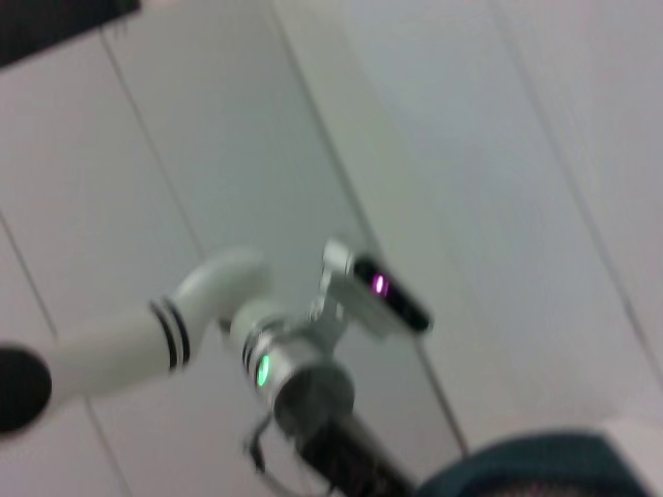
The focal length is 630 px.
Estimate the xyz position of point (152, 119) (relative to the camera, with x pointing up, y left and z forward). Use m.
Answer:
(0.295, 0.418, 1.418)

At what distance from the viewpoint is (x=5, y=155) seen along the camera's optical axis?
1.380 m

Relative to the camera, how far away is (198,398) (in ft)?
4.476

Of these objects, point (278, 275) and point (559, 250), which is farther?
point (278, 275)

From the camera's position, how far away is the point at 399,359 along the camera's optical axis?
140.7 centimetres

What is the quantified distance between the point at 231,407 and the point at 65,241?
51.0 cm

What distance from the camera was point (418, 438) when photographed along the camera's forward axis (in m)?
1.405

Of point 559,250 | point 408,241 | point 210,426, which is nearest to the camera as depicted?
point 559,250

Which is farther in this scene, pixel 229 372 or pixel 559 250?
pixel 229 372

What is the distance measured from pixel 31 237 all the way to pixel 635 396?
121.3 cm

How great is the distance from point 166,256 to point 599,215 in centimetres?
99.8

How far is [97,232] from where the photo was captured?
138.2 centimetres

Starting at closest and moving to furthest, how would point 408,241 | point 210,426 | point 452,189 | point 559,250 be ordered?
1. point 559,250
2. point 452,189
3. point 408,241
4. point 210,426

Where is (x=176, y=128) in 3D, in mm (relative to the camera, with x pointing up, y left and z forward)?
(275, 365, 1419)

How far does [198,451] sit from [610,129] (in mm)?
1100

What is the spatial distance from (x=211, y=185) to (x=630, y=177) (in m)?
1.011

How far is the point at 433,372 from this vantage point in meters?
1.324

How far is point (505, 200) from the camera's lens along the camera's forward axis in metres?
0.765

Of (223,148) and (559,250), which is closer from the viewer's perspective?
(559,250)

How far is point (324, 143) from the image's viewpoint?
4.713 ft

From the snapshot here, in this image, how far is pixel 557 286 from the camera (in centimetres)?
73.4

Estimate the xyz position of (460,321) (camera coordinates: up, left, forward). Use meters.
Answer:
(-0.119, -0.204, 1.054)

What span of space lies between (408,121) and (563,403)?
0.449 metres
